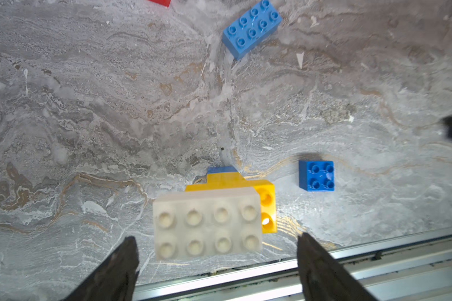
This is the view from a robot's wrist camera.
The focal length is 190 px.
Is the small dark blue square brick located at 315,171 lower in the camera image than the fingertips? No.
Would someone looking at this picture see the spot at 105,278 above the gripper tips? No.
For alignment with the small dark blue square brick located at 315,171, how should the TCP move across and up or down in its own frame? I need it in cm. Move the gripper 10.8 cm to the right and 4.4 cm down.
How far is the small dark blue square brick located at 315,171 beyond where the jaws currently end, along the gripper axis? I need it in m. 0.110 m forward.
